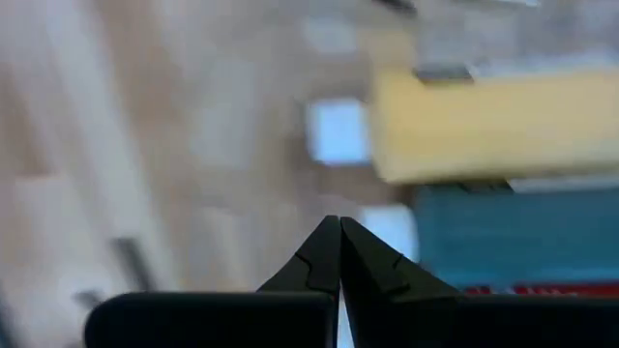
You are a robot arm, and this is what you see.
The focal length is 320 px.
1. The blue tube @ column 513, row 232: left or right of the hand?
Right.
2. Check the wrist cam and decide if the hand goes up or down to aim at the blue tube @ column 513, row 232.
Down.
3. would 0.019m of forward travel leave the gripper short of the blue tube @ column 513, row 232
Yep.
